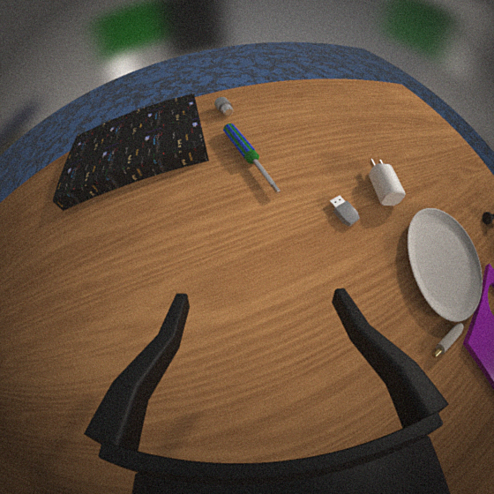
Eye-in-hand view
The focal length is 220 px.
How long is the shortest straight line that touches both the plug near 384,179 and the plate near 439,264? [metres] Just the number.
0.02
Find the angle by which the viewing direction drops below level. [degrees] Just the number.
65
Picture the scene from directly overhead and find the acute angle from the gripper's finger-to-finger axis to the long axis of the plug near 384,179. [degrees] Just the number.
88
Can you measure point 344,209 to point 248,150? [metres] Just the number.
0.11
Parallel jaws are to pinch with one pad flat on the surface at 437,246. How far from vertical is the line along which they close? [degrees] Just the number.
0
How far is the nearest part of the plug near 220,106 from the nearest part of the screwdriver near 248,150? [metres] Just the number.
0.03
